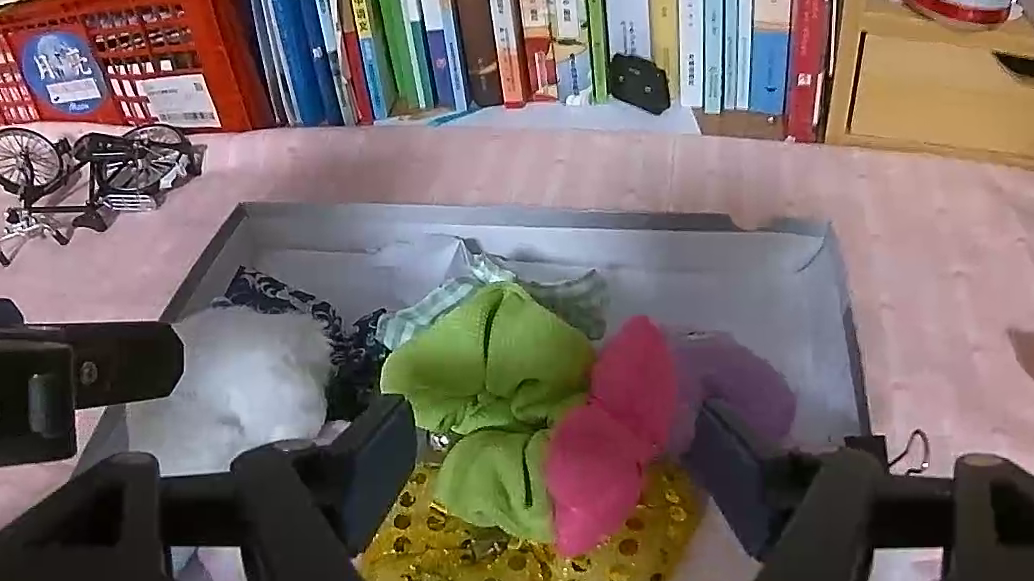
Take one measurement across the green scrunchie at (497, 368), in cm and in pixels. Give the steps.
Physical span ≈ 7.5 cm
Opposite edges: (454, 513), (506, 283)
Span in the image = √((506 - 454)² + (513 - 283)²) = 236 px
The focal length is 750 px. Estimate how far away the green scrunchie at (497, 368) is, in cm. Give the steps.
Distance = focal length × physical span / span in the image = 750 × 7.5 / 236 = 23.8 cm
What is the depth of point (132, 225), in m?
0.420
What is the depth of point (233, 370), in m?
0.239
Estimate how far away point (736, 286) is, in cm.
34.0
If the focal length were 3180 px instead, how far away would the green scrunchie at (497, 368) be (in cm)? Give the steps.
Distance = focal length × physical span / span in the image = 3180 × 7.5 / 236 = 101.1 cm
